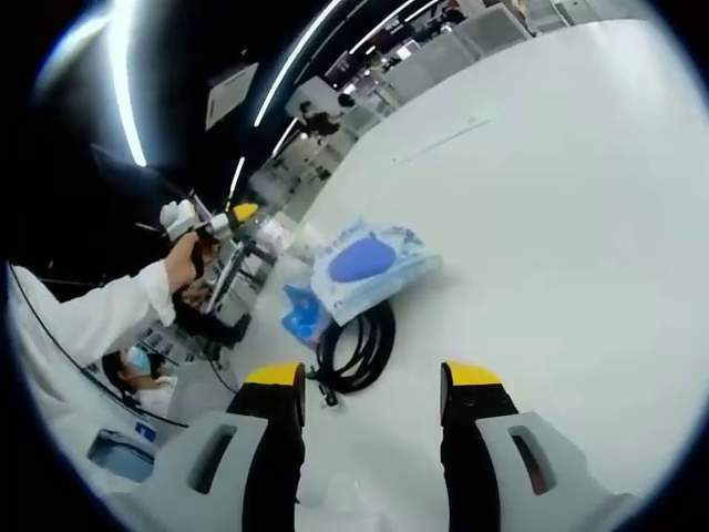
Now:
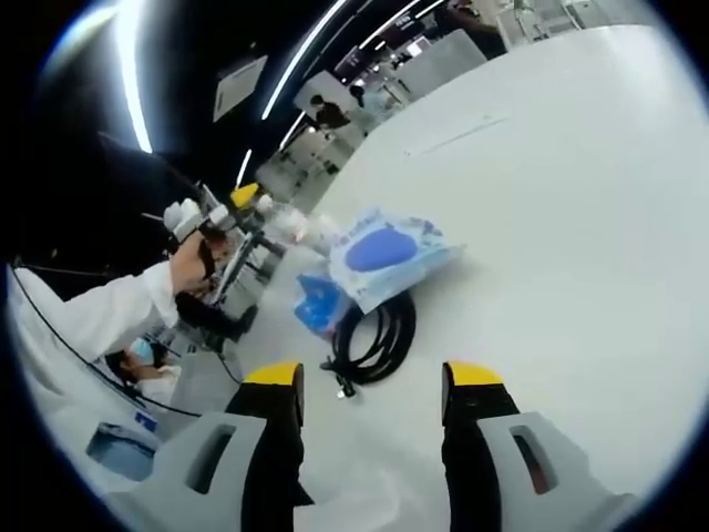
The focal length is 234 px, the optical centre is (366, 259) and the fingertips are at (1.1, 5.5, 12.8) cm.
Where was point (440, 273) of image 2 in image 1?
[418, 283]
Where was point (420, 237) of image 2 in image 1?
[400, 246]
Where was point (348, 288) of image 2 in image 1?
[326, 301]
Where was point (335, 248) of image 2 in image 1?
[319, 259]
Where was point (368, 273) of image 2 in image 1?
[347, 284]
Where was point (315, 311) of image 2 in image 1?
[300, 322]
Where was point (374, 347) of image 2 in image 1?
[355, 357]
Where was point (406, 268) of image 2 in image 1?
[383, 280]
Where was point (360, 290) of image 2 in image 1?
[337, 303]
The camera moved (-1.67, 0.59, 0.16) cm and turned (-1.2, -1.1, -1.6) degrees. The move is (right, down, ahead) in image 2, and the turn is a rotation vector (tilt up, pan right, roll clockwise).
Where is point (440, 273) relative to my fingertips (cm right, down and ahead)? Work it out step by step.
In image 1: (418, 283)
Lens distortion: small
Without the rotation = (418, 283) rotated by (1.2, 1.1, 1.6) degrees = (422, 280)
Parallax in x = 422 - 440 = -18 px
Pixels from centre = 422 - 366 = 56 px
Depth = (focal length × move right - pixels from centre × move ahead) / parallax = (234 × (-1.67) - 56 × 0.16) / (-18) = (-390.78 - 8.96) / (-18) = -399.74 / (-18) = 22.2 cm
Right of the camera ≈ 7.2 cm
Down from the camera ≈ 1.4 cm
From the fingertips = (right, down, depth) - fingertips = (7.2, 1.4, 22.2) - (1.1, 5.5, 12.8) = (6.1, -4.1, 9.4) cm
Between the fingers? no
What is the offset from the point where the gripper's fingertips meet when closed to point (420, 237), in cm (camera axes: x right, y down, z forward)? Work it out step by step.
In image 1: (400, 246)
Lens distortion: small
Without the rotation = (400, 246) rotated by (1.2, 1.1, 1.6) degrees = (405, 242)
Parallax in x = 405 - 420 = -15 px
Pixels from centre = 405 - 366 = 39 px
Depth = (focal length × move right - pixels from centre × move ahead) / parallax = (234 × (-1.67) - 39 × 0.16) / (-15) = (-390.78 - 6.24) / (-15) = -397.02 / (-15) = 26.5 cm
Right of the camera = (x - centre x) × depth / focal length = (420 - 366) × 26.5 / 234 = 6.1 cm
Down from the camera = (y - centre y) × depth / focal length = (237 - 259) × 26.5 / 234 = -2.5 cm
From the fingertips = (right, down, depth) - fingertips = (6.1, -2.5, 26.5) - (1.1, 5.5, 12.8) = (5.0, -8.0, 13.7) cm
Between the fingers? no
